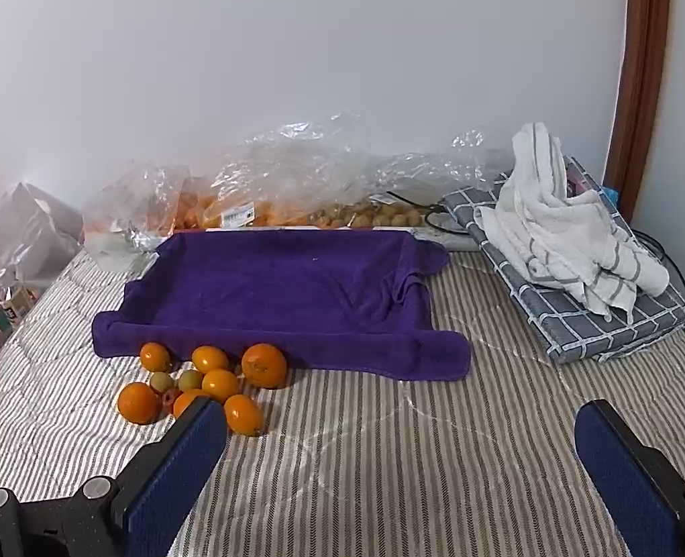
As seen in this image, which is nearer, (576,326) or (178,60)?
(576,326)

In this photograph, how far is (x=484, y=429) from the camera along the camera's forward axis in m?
0.316

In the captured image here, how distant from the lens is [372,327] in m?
0.423

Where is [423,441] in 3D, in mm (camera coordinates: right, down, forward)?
(63, 133, 314)

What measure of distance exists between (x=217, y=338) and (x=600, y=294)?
39.6 cm

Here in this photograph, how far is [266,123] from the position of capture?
0.627 meters

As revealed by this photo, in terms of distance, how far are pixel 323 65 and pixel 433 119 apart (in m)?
0.190

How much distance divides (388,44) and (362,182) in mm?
217

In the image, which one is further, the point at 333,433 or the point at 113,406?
the point at 113,406

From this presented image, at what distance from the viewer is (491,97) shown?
0.574m

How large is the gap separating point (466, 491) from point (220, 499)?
18.9 cm

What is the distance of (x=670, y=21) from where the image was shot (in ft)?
1.294

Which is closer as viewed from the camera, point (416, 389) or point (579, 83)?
point (416, 389)

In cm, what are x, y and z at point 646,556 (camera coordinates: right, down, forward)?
(5.9, 5.7, 5.2)

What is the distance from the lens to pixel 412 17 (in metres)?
0.516

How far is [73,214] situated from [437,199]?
74.3 cm

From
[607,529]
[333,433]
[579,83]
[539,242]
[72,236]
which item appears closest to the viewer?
[607,529]

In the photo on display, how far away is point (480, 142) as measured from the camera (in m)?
0.545

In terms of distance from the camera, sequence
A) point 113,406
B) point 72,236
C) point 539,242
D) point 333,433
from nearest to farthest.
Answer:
point 333,433 → point 113,406 → point 539,242 → point 72,236

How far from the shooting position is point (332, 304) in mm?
461

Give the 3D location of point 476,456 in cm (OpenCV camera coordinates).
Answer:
(10.3, 14.3, 29.5)

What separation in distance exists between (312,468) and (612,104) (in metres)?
0.700

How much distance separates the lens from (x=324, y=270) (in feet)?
1.706
